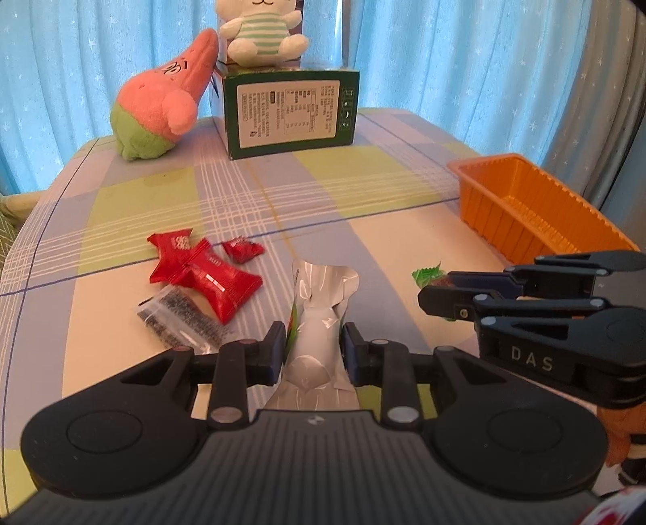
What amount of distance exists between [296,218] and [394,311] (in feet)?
0.467

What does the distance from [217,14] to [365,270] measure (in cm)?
40.3

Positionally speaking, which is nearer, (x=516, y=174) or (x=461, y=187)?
(x=461, y=187)

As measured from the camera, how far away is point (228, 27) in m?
0.308

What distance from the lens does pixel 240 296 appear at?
0.735ft

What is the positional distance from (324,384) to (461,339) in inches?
6.05

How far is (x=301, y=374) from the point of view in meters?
0.123

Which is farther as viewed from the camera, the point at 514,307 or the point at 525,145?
the point at 525,145

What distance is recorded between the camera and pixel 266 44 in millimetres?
333

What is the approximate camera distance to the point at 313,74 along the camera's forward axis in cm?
36.7

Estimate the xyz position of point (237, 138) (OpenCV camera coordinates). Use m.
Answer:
(-0.108, -0.162, 0.389)

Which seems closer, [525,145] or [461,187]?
[461,187]

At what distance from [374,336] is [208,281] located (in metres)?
0.132

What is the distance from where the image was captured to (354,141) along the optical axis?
1.585 feet

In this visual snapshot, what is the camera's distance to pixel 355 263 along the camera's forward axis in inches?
10.89

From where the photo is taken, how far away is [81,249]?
0.845 feet

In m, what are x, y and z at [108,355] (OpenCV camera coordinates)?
(-0.160, 0.078, 0.184)
